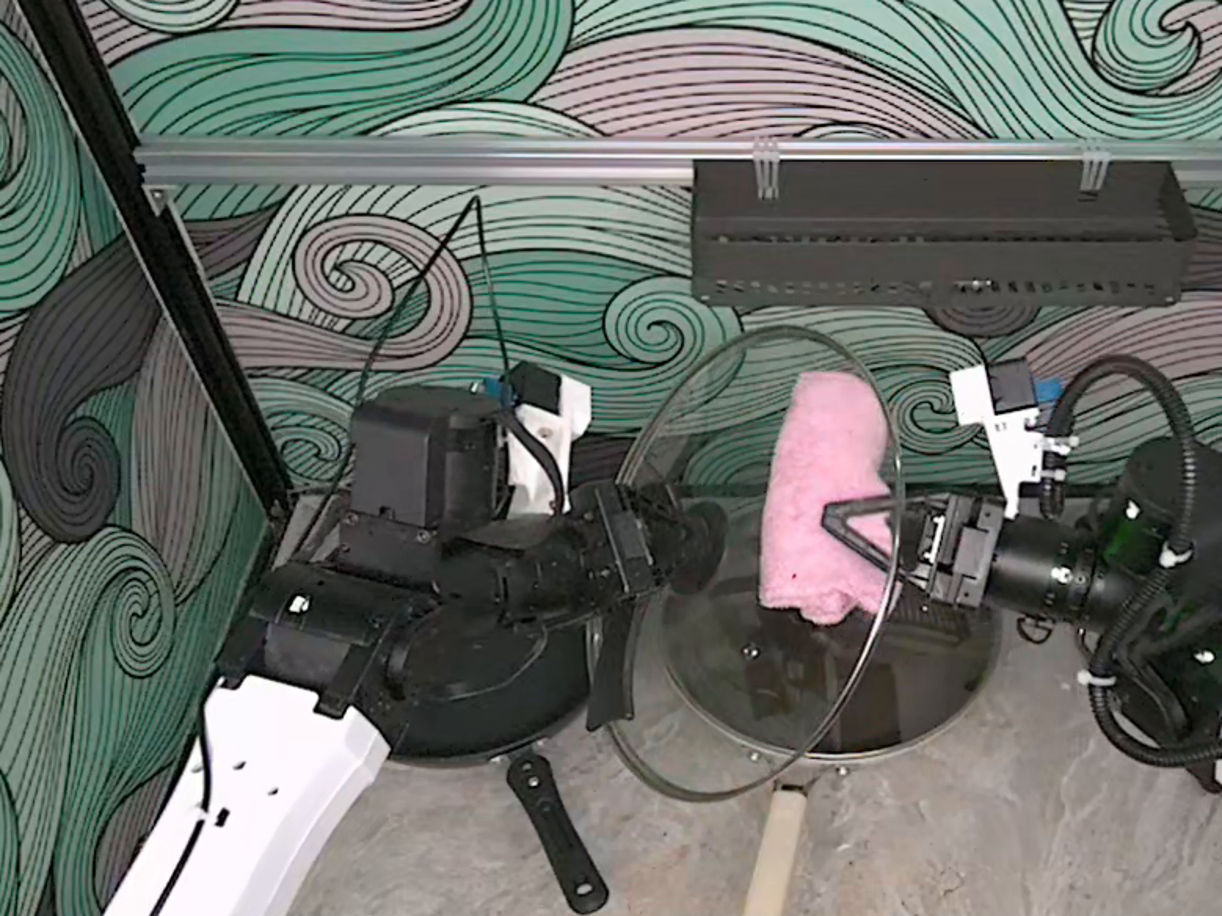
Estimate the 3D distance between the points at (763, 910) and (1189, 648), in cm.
36.7
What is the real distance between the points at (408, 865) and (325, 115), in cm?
63.8
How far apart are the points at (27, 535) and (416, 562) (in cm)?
52.9
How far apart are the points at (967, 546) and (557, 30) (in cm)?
57.7
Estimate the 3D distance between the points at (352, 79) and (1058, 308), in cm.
66.9
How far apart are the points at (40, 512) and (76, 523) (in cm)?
5.6
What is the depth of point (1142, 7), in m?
0.89
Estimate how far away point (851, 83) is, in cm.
93.1
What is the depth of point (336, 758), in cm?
46.5
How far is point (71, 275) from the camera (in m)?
0.93
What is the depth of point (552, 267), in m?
1.09
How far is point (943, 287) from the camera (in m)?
0.91
